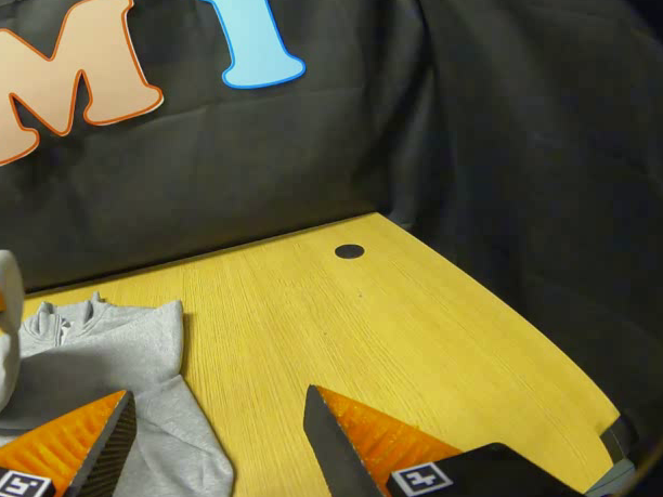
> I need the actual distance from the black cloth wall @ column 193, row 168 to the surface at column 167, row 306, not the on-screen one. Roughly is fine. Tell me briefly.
Roughly 306 mm.
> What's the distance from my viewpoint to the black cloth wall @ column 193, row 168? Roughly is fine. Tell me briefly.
Maybe 594 mm.
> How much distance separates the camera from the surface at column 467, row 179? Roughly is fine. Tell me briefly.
852 mm from the camera.
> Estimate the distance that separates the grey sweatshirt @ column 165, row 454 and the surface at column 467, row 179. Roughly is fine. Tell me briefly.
About 895 mm apart.
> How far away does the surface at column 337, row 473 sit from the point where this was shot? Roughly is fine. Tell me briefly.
101 mm, roughly.
